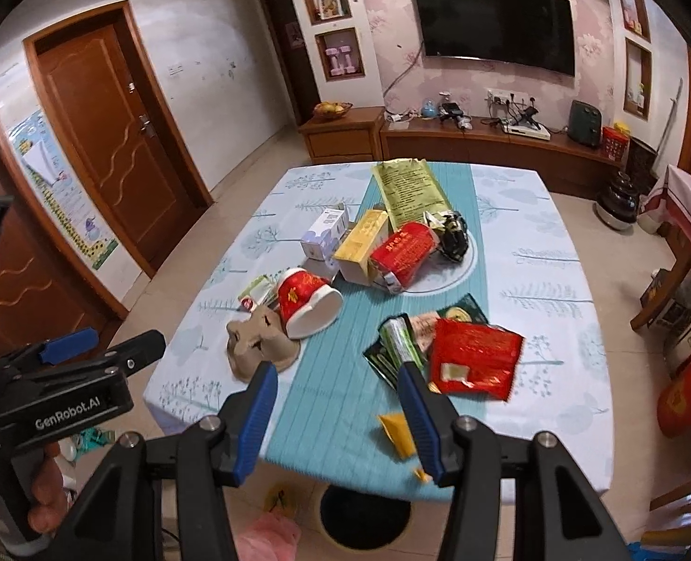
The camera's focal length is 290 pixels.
Which sits closer to the camera, the spot at [447, 453] or the spot at [574, 375], in this frame? Use a full sentence.

Of the spot at [447, 453] and the spot at [574, 375], the shallower in depth is the spot at [447, 453].

Which sits closer to the camera, the spot at [509, 136] or the spot at [504, 275], in this frame? Use a full sentence.

From the camera's viewpoint, the closer of the spot at [509, 136] and the spot at [504, 275] is the spot at [504, 275].

Tell me how far into the scene the spot at [223, 305] sits, measured from the camera. I need it in m. Use a full sentence.

The image puts the spot at [223, 305] at a depth of 0.446 m.

